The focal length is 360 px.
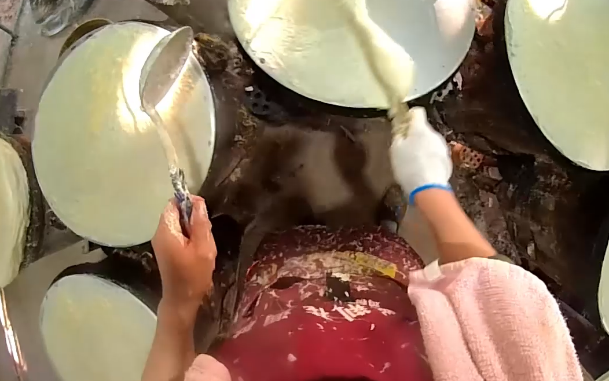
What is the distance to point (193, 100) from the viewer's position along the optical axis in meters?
0.519

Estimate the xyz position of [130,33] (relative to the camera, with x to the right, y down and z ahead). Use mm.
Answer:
(-283, -273, 505)

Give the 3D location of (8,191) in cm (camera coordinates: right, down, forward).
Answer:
(-61.1, -2.5, 55.3)

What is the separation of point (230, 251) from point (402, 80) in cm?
74.9

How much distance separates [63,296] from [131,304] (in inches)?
7.42

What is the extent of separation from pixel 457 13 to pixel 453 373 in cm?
52.1

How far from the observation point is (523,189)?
3.013 feet

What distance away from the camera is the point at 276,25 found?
50.2 centimetres

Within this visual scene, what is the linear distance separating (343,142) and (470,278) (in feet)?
3.385

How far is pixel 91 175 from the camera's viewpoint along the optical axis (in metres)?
0.544

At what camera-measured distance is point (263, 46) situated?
51.0cm

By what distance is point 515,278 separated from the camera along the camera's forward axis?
0.270m

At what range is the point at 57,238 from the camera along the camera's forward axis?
767mm

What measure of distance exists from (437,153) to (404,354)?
0.960 ft

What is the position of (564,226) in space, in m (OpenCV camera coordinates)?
(0.635, 0.061, 0.698)

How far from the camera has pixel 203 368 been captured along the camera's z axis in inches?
8.55

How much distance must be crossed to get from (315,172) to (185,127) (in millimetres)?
834

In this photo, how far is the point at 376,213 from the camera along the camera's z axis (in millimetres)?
1349
